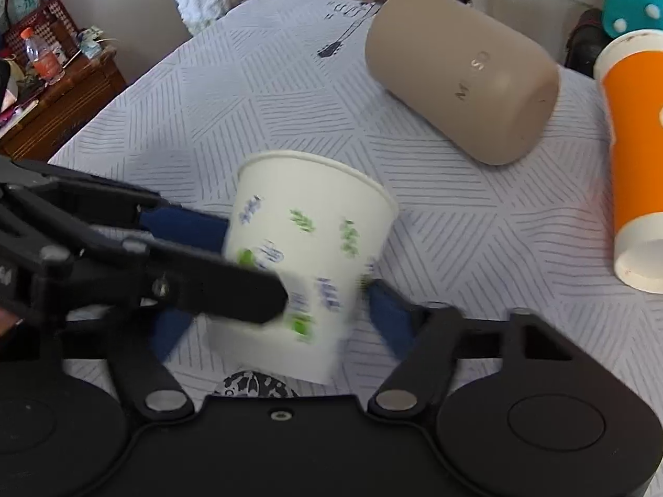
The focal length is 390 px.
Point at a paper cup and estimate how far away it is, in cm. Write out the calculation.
Pixel: (314, 221)
Opposite edges: (224, 245), (361, 282)
Span in the image = √((361 − 224)² + (282 − 245)²) = 142 px
True span ≈ 4.8 cm
Distance = focal length × true span ÷ span in the image = 390 × 4.8 ÷ 142 = 13.2 cm
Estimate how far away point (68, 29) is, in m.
0.977
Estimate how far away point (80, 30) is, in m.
1.083
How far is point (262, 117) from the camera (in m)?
0.271
